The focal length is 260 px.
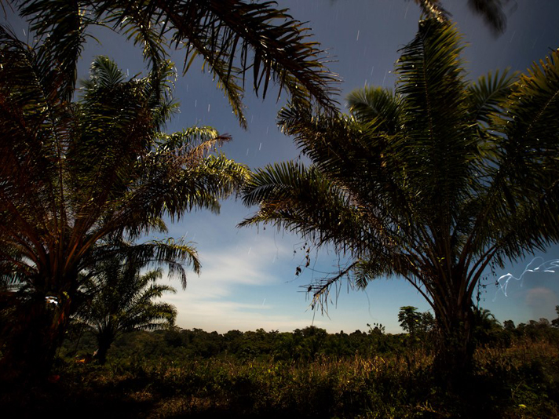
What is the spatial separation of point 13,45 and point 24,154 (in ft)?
4.25

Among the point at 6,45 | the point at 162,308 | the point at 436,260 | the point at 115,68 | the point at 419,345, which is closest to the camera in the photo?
the point at 6,45

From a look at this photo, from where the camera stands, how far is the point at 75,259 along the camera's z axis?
5.51 metres

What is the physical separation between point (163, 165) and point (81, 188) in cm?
157

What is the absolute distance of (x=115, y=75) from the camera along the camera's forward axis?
6.88 m

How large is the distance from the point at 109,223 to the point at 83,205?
2.53 feet

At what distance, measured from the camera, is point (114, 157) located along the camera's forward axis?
16.2ft

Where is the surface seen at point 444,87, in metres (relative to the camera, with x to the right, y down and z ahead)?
(2.58, -1.90, 4.06)

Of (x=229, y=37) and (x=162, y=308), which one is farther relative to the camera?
(x=162, y=308)

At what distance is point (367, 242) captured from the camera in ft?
15.3

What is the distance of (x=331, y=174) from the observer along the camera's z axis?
4727 mm

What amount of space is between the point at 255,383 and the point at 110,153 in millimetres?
5785

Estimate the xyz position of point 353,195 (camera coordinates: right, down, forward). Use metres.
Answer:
(1.34, -0.25, 4.69)

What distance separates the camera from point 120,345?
82.2 feet

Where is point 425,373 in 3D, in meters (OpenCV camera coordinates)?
(2.80, 3.14, 5.01)

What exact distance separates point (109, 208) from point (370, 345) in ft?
35.3

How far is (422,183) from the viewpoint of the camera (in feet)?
14.9

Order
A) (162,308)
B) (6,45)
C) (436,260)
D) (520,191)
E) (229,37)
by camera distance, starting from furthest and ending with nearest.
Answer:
(162,308)
(436,260)
(520,191)
(6,45)
(229,37)

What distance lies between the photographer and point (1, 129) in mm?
3059

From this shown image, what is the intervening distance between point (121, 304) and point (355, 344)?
11.0 meters

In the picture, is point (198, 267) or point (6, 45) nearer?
point (6, 45)

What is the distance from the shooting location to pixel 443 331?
4.79m
